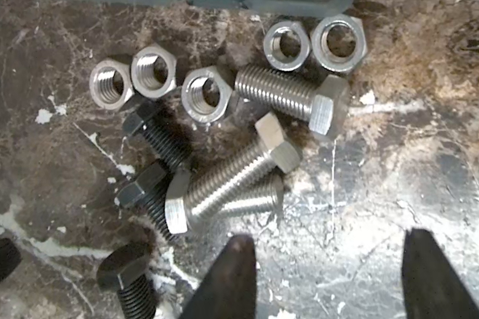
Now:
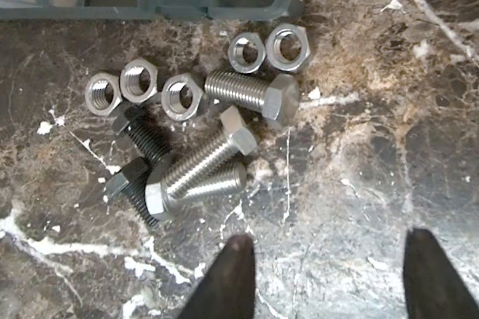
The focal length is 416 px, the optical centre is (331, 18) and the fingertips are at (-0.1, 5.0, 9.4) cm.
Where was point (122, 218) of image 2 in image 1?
[137, 224]
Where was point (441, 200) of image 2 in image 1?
out of view
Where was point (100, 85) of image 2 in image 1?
[107, 74]
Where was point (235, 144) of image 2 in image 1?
[273, 159]
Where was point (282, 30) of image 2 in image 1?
[332, 21]
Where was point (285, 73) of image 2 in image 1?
[335, 75]
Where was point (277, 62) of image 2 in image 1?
[325, 60]
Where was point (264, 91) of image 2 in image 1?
[310, 98]
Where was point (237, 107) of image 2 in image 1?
[276, 113]
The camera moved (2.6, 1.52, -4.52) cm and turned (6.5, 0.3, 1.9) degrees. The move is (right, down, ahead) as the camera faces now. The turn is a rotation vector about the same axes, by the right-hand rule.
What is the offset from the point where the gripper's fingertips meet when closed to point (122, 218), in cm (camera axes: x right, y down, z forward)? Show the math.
In image 1: (137, 224)
Lens distortion: small
Without the rotation = (137, 224) rotated by (-6.5, -0.3, -1.9) degrees = (129, 294)
Disparity in y = 294 - 218 = 76 px
Pixels from centre = 294 - 18 = 276 px
Depth = (focal length · move down - pixels from centre · move ahead) / disparity = (416 · 1.52 - 276 · (-4.52)) / 76 = (632.32 - (-1247.52)) / 76 = 1879.84 / 76 = 24.7 cm
Right of the camera ≈ -12.4 cm
Down from the camera ≈ 11.2 cm
From the fingertips = (right, down, depth) - fingertips = (-12.4, 11.2, 24.7) - (-0.1, 5.0, 9.4) = (-12.3, 6.2, 15.3) cm
Between the fingers? no
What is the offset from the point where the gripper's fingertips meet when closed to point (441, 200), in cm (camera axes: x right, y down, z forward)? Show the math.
In image 1: out of view, so can't triangulate
Depth by eye ≈ 20.8 cm
Right of the camera ≈ 5.5 cm
Down from the camera ≈ 8.5 cm
From the fingertips = (right, down, depth) - fingertips = (5.5, 8.5, 20.8) - (-0.1, 5.0, 9.4) = (5.6, 3.5, 11.4) cm
Between the fingers? no
